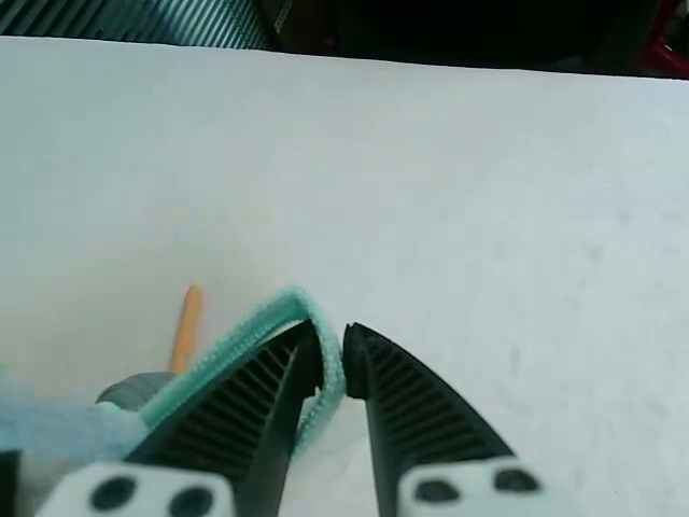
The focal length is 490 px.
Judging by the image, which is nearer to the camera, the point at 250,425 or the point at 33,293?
the point at 250,425

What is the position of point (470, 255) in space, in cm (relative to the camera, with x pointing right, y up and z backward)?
(8.5, -0.3, -31.4)

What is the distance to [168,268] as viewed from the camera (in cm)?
34.5

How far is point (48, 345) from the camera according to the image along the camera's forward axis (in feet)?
1.129

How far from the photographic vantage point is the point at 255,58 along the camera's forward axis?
0.401 metres

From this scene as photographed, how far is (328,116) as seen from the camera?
366 mm

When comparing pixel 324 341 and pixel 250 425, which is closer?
pixel 250 425

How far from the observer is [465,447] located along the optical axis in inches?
3.40

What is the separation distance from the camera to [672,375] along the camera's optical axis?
274mm

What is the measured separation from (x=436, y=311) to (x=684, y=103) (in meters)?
0.222

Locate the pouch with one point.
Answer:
[282, 322]

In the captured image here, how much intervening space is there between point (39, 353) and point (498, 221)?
0.328 metres

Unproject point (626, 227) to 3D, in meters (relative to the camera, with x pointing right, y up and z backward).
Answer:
(0.179, 0.014, -0.306)

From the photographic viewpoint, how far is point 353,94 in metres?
0.371

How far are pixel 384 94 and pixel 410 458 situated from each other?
32.0 centimetres

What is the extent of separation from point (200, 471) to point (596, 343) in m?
0.267

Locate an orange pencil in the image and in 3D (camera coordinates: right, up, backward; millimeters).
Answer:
(190,326), at (-98, -50, -324)

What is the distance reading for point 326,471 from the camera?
0.287 meters
